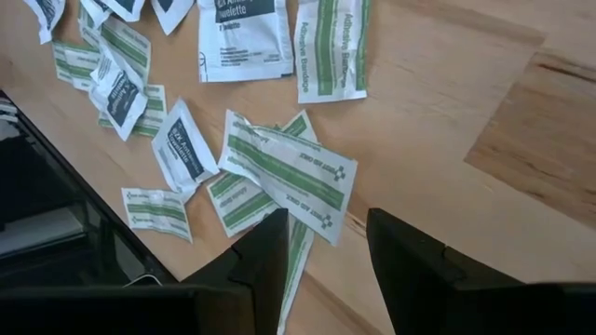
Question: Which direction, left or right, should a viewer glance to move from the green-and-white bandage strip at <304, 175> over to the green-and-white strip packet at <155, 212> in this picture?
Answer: left

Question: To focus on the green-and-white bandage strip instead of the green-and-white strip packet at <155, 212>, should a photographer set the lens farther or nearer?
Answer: nearer

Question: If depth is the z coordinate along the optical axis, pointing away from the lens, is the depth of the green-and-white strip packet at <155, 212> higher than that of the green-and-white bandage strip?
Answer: yes

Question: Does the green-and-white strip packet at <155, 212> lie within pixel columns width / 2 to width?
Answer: no

